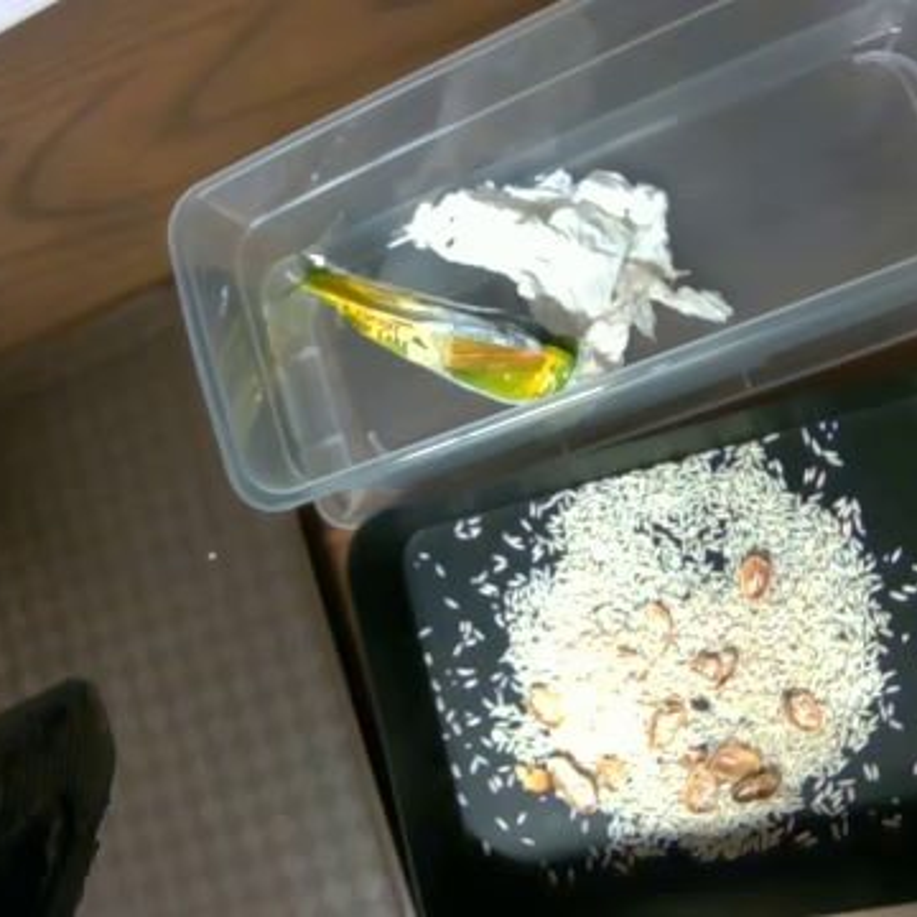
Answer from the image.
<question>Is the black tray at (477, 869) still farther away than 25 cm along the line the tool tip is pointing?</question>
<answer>Nope.</answer>
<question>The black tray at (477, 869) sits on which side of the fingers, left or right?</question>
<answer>Relative to my fingers, the black tray at (477, 869) is on my left.</answer>
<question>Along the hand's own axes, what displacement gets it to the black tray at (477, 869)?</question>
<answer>In the end effector's own frame, reaching the black tray at (477, 869) takes a move of 1.5 cm to the left, 25.1 cm down and 18.7 cm forward.</answer>
